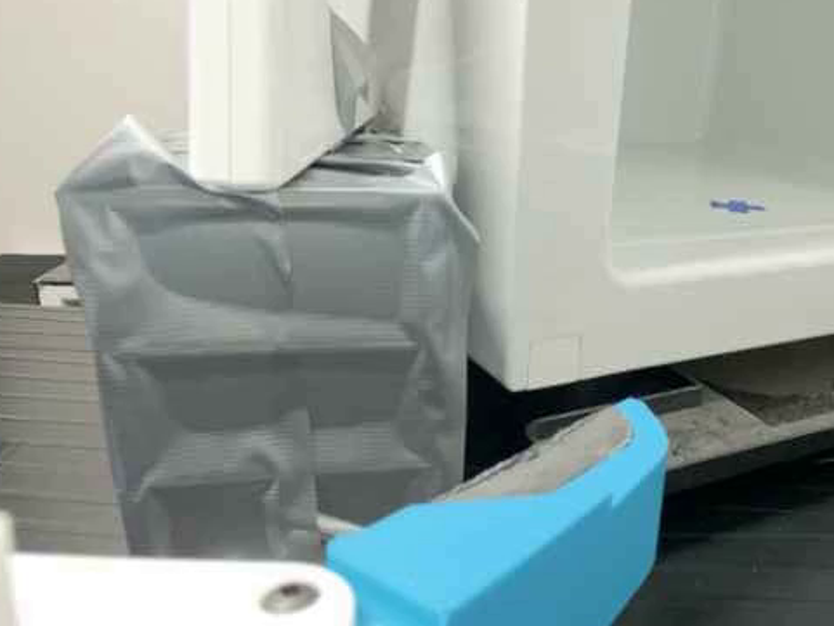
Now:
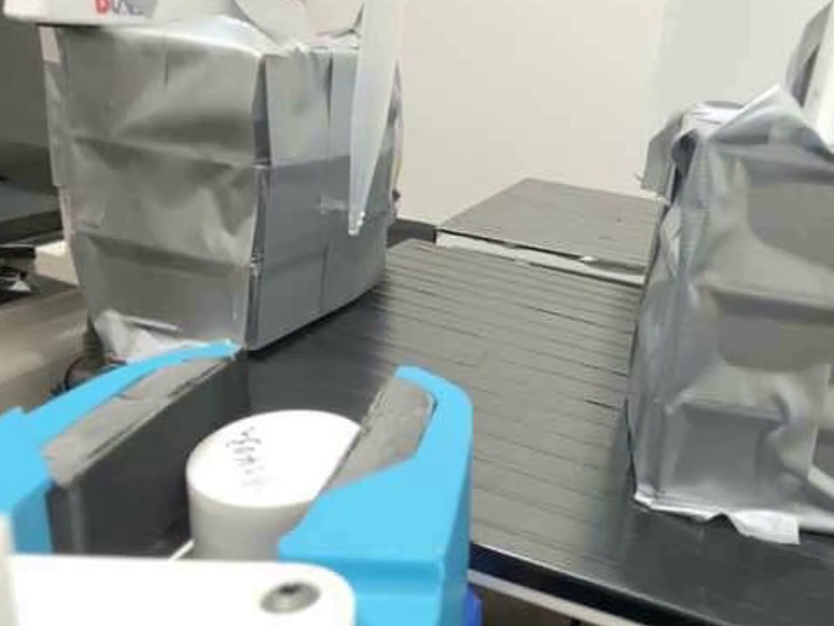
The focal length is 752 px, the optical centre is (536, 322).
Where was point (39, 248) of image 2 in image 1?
out of view
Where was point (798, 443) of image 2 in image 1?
[297, 496]
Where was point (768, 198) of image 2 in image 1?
[164, 245]
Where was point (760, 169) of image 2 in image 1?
[139, 214]
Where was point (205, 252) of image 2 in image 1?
out of view
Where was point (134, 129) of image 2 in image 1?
out of view
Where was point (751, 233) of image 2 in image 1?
[159, 287]
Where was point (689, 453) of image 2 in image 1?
[179, 537]
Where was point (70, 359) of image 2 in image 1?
out of view
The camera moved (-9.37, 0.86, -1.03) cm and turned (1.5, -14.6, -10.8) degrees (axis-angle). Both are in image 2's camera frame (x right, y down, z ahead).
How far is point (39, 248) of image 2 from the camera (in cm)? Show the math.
Same point in image 1: out of view, so can't triangulate
Depth by eye ≈ 33.7 cm
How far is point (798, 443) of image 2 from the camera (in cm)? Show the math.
Same point in image 1: (297, 496)
Lens distortion: small
Corrected for the turn = (297, 496) rotated by (-1.5, 14.6, 10.8) degrees = (466, 479)
Shift in x = 466 - 798 = -332 px
Pixels from centre = 466 - 536 = -70 px
Depth = (focal length · move right - pixels from centre · move ahead) / shift = (752 · (-9.37) - (-70) · (-1.03)) / (-332) = (-7046.24 - 72.1) / (-332) = -7118.34 / (-332) = 21.4 cm
